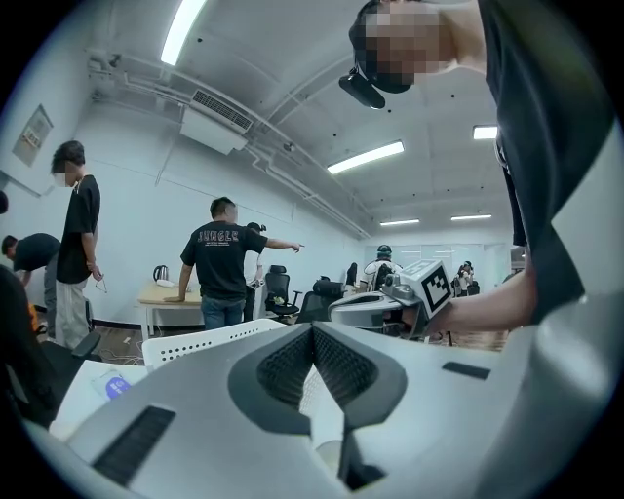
### Tell me how far into the scene pixel column 271, row 133 sits, measured from the camera.
[1] 0.88 m
[2] 2.21 m
[3] 1.40 m
2

### closer one? pixel column 351, row 200 / pixel column 288, row 152
[1] pixel column 288, row 152
[2] pixel column 351, row 200
1

### camera to pixel column 222, row 200 distance pls
[1] 1.79 m
[2] 1.10 m
2

